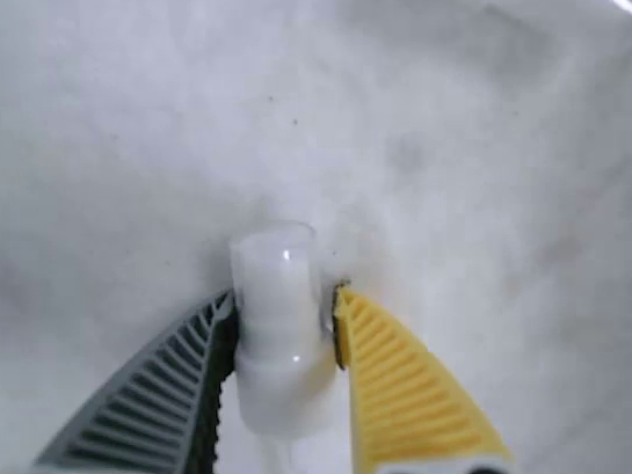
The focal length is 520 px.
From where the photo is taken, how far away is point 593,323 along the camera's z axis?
0.128 metres

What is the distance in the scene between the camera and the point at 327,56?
0.358 feet

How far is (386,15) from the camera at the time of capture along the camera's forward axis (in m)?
0.107

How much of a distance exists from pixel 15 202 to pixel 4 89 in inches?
0.99

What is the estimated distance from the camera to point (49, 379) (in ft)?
0.443

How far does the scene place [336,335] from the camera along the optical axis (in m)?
0.117

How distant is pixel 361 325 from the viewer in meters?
0.112

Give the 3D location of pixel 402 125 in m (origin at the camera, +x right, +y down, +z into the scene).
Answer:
(0.019, -0.024, 0.114)

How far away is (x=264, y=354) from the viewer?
0.383 ft

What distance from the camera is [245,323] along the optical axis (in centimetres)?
11.8

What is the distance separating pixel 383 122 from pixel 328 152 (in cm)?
1.3

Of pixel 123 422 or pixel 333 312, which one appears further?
pixel 333 312

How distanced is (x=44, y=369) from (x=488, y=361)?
4.44 inches

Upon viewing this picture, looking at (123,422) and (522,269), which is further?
(522,269)

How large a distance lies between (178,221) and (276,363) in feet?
0.129

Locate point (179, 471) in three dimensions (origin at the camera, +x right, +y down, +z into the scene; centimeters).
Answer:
(-2.0, 3.5, 7.9)

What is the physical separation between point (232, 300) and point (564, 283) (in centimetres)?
7.8

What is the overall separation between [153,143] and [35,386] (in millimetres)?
74

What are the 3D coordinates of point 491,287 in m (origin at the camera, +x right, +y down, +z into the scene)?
(0.041, 0.012, 0.126)

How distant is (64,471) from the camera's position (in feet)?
0.242
